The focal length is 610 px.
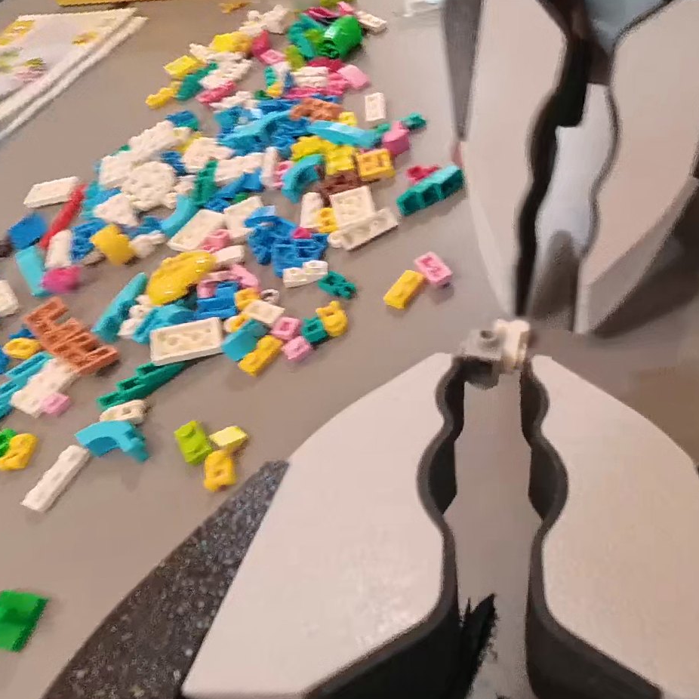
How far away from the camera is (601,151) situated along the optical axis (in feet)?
0.815

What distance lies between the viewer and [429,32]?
366 mm

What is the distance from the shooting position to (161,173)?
343 millimetres

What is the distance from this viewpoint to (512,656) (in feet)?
0.456

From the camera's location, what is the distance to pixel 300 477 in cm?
9.5

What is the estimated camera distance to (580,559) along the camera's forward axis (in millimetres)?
72

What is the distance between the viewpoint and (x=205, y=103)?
15.37 inches

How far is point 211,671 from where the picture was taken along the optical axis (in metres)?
0.067

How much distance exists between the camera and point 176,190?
1.111 feet
